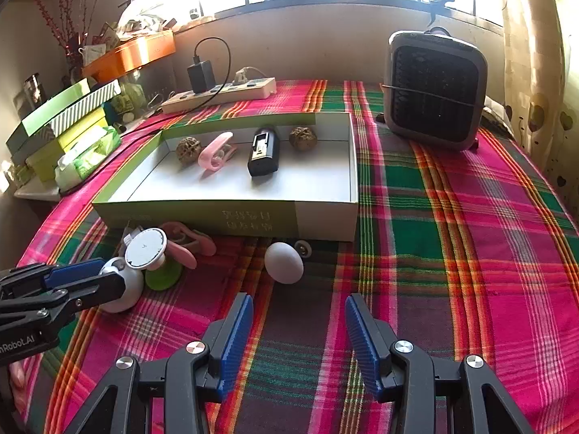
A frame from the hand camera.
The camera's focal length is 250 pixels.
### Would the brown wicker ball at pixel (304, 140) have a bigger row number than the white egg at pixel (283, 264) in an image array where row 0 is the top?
No.

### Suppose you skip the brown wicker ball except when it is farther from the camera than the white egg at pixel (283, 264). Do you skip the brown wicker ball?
No.

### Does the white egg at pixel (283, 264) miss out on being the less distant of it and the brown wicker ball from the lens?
No.

